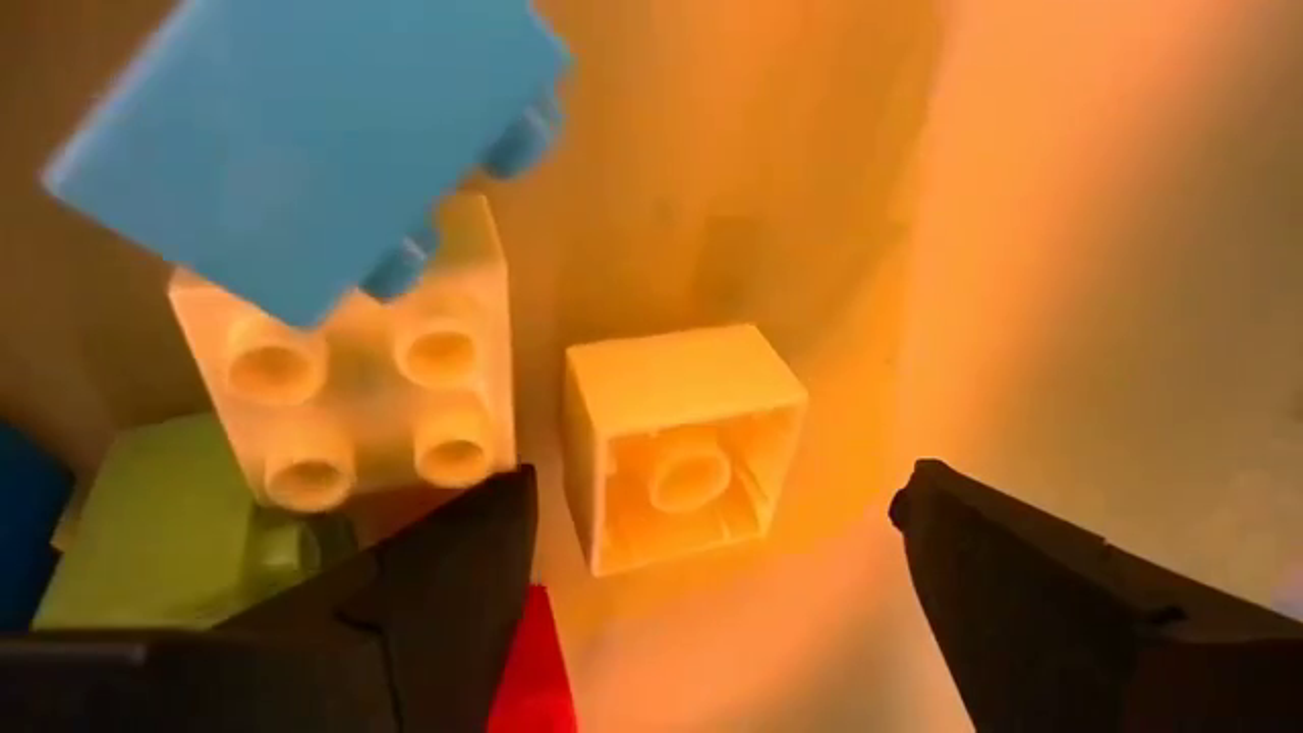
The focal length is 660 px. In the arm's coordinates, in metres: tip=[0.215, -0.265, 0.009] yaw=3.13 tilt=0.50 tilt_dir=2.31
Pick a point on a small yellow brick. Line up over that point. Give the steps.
Small yellow brick: pixel (683, 448)
Going straight down, the gripper lands at: (718, 488)
Gap right in the image ~ -0.007 m
Gap up in the image ~ 0.014 m
Image right, in the arm's axes = (cos(yaw), sin(yaw)) = (cos(3.13), sin(3.13)) = (-1.000, 0.012)
Image up, in the arm's axes = (-sin(yaw), cos(yaw)) = (-0.012, -1.000)
Move = gap right * image right + gap up * image up = -0.007 * (-1.000, 0.012) + 0.014 * (-0.012, -1.000) = (0.007, -0.014) m
Target = tip + move = (0.215, -0.265) + (0.007, -0.014) = (0.222, -0.279) m
Distance to move = sqrt(0.007**2 + (-0.014)**2) = 0.016 m
Lined up before moving (within 0.02 m)? 0.016 < 0.02, so yes
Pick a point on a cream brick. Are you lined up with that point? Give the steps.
Cream brick: pixel (349, 387)
Going straight down, the gripper lands at: (718, 488)
Gap right in the image ~ -0.047 m
Gap up in the image ~ 0.037 m
Image right, in the arm's axes = (cos(yaw), sin(yaw)) = (cos(3.13), sin(3.13)) = (-1.000, 0.012)
Image up, in the arm's axes = (-sin(yaw), cos(yaw)) = (-0.012, -1.000)
Move = gap right * image right + gap up * image up = -0.047 * (-1.000, 0.012) + 0.037 * (-0.012, -1.000) = (0.047, -0.038) m
Target = tip + move = (0.215, -0.265) + (0.047, -0.038) = (0.262, -0.303) m
Distance to move = sqrt(0.047**2 + (-0.038)**2) = 0.060 m
Lined up (within 0.02 m)? 0.060 >= 0.02, so no
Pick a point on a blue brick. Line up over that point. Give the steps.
Blue brick: pixel (306, 141)
Going straight down, the gripper lands at: (718, 488)
Gap right in the image ~ -0.042 m
Gap up in the image ~ 0.069 m
Image right, in the arm's axes = (cos(yaw), sin(yaw)) = (cos(3.13), sin(3.13)) = (-1.000, 0.012)
Image up, in the arm's axes = (-sin(yaw), cos(yaw)) = (-0.012, -1.000)
Move = gap right * image right + gap up * image up = -0.042 * (-1.000, 0.012) + 0.069 * (-0.012, -1.000) = (0.041, -0.070) m
Target = tip + move = (0.215, -0.265) + (0.041, -0.070) = (0.256, -0.335) m
Distance to move = sqrt(0.041**2 + (-0.070)**2) = 0.081 m
Lined up before moving (within 0.02 m)? 0.081 >= 0.02, so no
